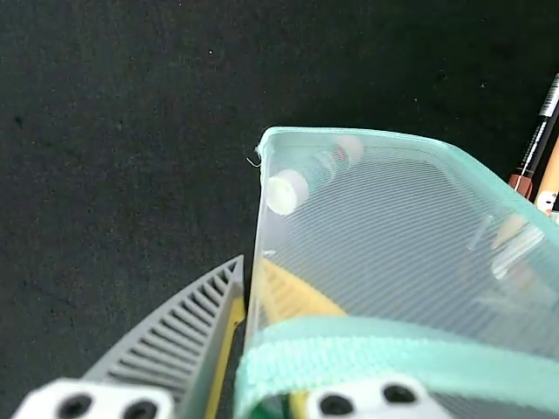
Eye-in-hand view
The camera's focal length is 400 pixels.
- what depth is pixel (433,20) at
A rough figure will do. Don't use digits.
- twenty-three centimetres
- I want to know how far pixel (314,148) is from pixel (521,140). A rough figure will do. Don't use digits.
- thirteen centimetres
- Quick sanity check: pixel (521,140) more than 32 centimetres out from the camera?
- no
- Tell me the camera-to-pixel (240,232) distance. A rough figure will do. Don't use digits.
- twenty-six centimetres
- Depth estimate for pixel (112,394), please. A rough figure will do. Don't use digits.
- seven centimetres
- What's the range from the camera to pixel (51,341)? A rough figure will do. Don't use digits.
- twenty-eight centimetres
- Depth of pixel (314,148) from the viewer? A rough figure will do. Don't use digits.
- twenty-three centimetres
